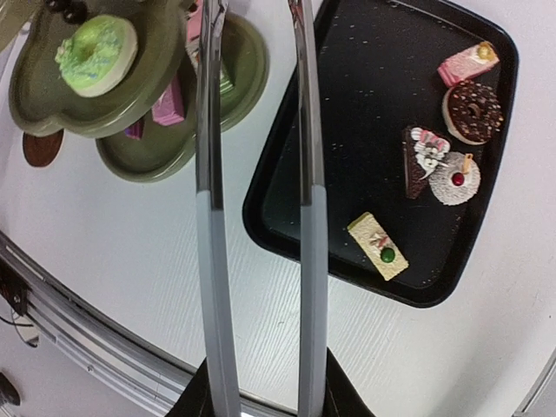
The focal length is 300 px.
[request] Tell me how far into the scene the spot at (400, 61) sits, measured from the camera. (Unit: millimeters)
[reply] About 285 mm.
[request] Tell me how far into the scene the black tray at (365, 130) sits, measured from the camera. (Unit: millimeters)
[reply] About 298 mm.
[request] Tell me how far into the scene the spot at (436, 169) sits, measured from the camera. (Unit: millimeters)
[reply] About 268 mm.
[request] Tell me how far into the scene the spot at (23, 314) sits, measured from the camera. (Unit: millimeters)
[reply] About 400 mm.
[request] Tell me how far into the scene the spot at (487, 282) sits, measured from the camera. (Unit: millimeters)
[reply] About 278 mm.
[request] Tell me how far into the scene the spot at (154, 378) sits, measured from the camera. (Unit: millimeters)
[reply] About 353 mm.
